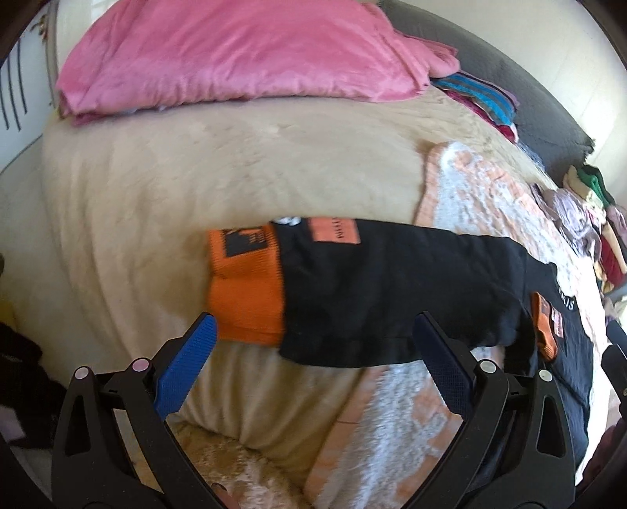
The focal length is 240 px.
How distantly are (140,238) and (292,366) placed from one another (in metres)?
0.155

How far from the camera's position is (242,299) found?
14.0 cm

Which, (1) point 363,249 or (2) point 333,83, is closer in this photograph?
(1) point 363,249

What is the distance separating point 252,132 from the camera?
0.283m

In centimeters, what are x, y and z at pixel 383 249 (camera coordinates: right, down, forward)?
(6.1, 0.0, 20.4)

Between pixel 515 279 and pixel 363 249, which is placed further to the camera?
pixel 515 279

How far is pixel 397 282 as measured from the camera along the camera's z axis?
0.186 meters

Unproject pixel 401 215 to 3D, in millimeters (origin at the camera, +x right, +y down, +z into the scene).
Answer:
(96, -38, 251)

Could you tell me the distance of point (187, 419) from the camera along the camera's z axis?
0.372ft

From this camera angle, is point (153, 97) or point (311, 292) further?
point (153, 97)

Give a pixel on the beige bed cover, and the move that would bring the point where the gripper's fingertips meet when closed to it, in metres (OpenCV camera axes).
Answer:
(196,165), offset (-0.123, -0.124, 0.093)

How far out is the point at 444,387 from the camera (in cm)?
7.2

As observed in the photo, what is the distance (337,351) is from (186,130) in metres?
0.306

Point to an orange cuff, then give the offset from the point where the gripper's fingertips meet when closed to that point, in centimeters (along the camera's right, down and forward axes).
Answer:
[247,290], offset (-4.0, -1.0, 1.4)

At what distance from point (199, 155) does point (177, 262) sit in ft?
0.453

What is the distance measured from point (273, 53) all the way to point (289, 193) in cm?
24.7

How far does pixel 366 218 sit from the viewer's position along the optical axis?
9.20 inches

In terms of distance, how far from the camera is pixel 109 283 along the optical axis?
136 millimetres

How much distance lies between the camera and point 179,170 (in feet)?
0.694
